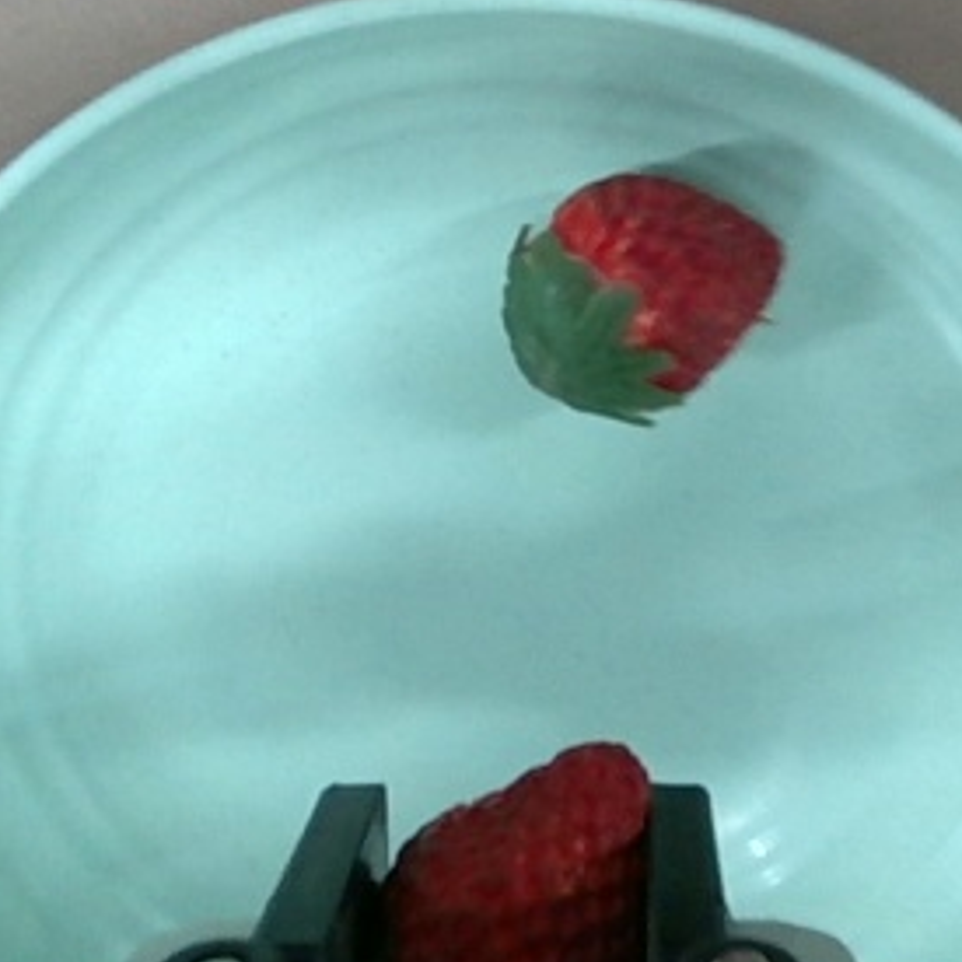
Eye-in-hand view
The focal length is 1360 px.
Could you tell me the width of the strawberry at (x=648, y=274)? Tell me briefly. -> Around 1.2 in, I'd say.
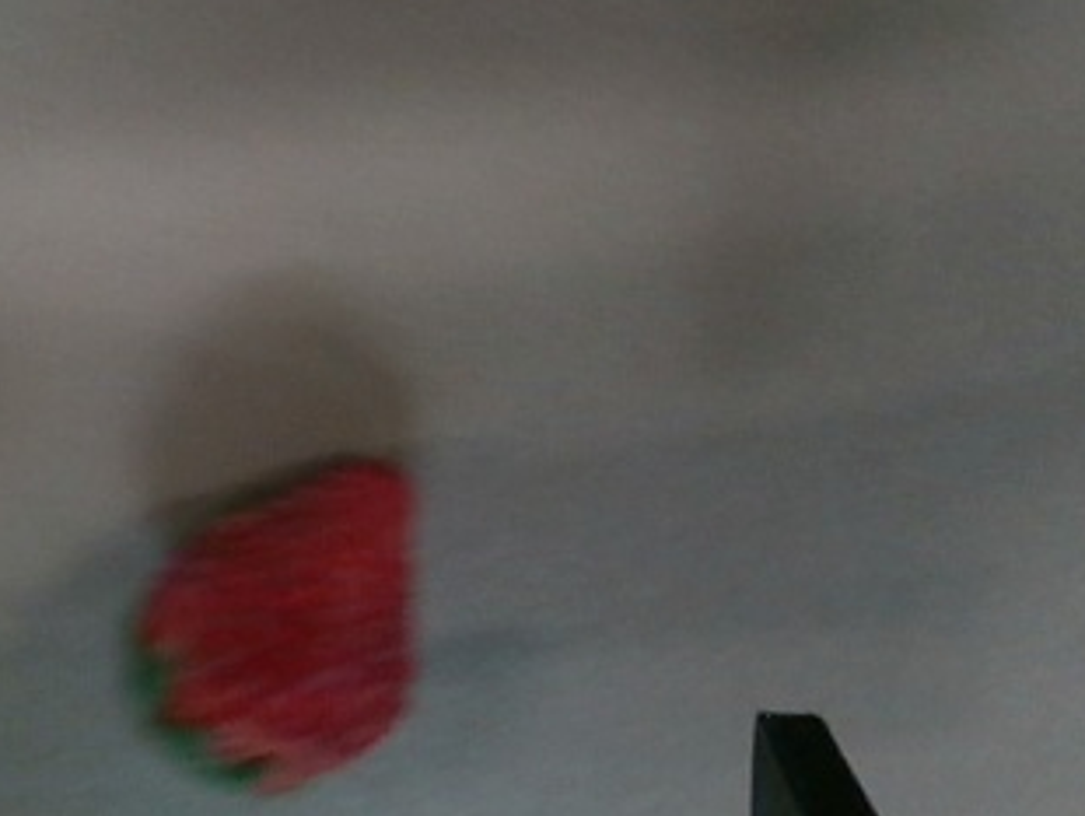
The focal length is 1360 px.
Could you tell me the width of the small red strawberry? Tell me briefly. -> Around 1.2 in, I'd say.
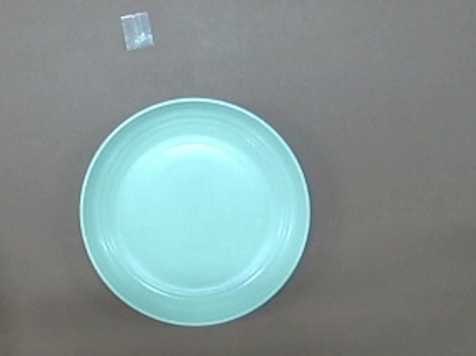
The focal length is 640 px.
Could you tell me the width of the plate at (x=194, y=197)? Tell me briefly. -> Around 7.7 in, I'd say.
